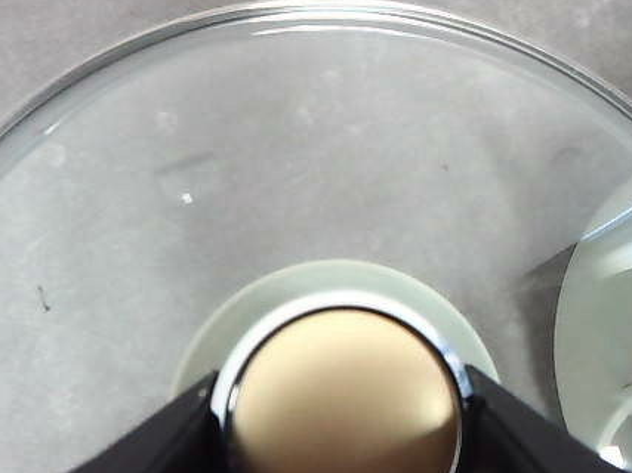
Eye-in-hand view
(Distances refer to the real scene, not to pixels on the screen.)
line length pixel (188, 40) to pixel (267, 461):
113 millimetres
pixel (233, 96) vs pixel (382, 351) closest:
Pixel (382, 351)
distance from camera to pixel (188, 40):
174 millimetres
range pixel (239, 15) to pixel (233, 96):
241 millimetres
distance camera to pixel (239, 15):
174 millimetres
